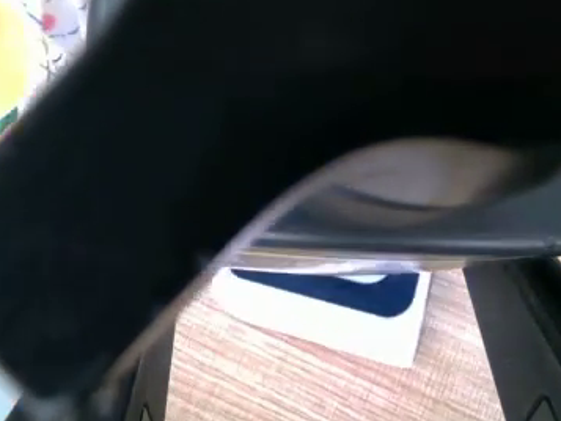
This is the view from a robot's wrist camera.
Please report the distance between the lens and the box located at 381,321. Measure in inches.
Its depth is about 10 in.

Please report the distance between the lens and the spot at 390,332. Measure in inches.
Its depth is about 10 in.

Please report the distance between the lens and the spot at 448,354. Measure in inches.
Its depth is about 9 in.

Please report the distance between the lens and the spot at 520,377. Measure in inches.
Its depth is about 4 in.

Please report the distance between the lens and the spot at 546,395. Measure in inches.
Its depth is about 3 in.

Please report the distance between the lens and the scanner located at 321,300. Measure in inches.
Its depth is about 10 in.

